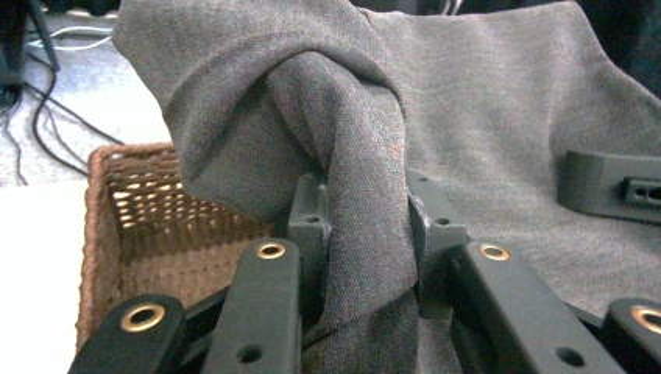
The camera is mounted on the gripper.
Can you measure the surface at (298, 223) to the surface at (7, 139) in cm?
Between the surface at (298, 223) and the surface at (7, 139), the distance is 148.4 cm.
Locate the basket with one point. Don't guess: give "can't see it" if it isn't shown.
(141, 217)
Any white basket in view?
no
